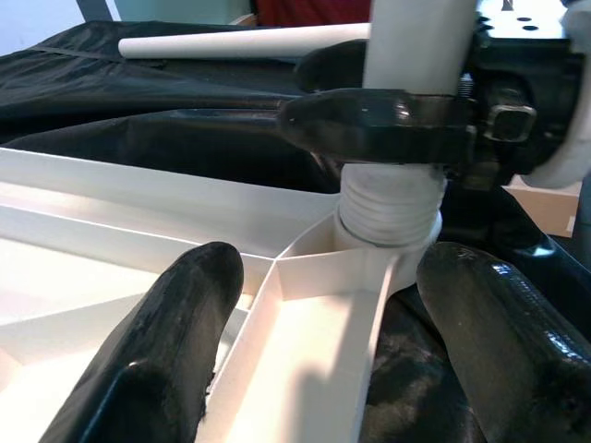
> Give the depth of the spot at column 43, row 403 relative to the camera.
157 mm
> Give the depth of the spot at column 128, row 244 relative to the camera.
203 mm
> Give the depth of the spot at column 560, row 133 relative to the camera.
118 mm
> Give the depth of the spot at column 492, row 71 relative to the camera.
118 mm
> Give the depth of the spot at column 270, row 365 relative to the camera.
166 mm
> Give the depth of the spot at column 344, row 300 relative to the camera.
185 mm
